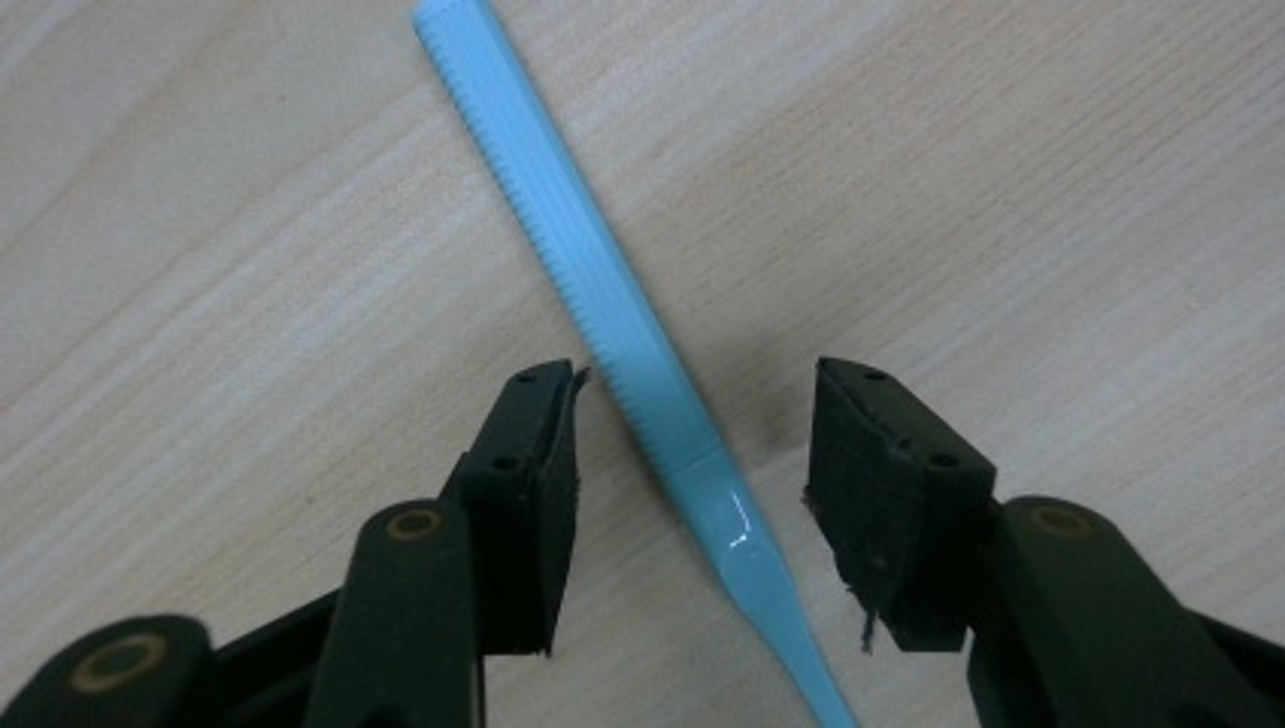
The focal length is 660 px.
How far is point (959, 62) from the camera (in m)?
0.109
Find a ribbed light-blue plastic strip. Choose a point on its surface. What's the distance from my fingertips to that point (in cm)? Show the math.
Where the fingertips would meet: at (698, 408), depth ~ 11.4 cm
Ribbed light-blue plastic strip: at (710, 477), depth ~ 11.7 cm
Forward = object depth - fingertip depth = 11.7 - 11.4 = 0.3 cm
Right of the fingertips ~ 0.3 cm
Down from the fingertips ~ 1.2 cm
Total distance = sqrt(forward**2 + right**2 + down**2) = sqrt(0.3**2 + 0.3**2 + 1.2**2) = 1.3 cm
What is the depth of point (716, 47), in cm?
10.9
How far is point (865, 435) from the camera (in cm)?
7.9
